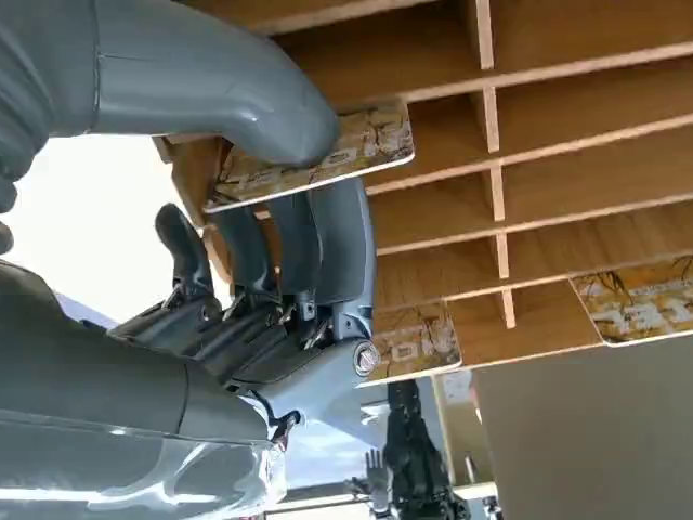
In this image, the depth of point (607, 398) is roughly 28.5 cm.
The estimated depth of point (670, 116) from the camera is 14.3 cm.
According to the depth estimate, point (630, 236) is 17.3 cm from the camera.
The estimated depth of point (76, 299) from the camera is 37.6 cm.
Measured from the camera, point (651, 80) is 15.1 cm away.
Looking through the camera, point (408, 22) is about 15.2 cm away.
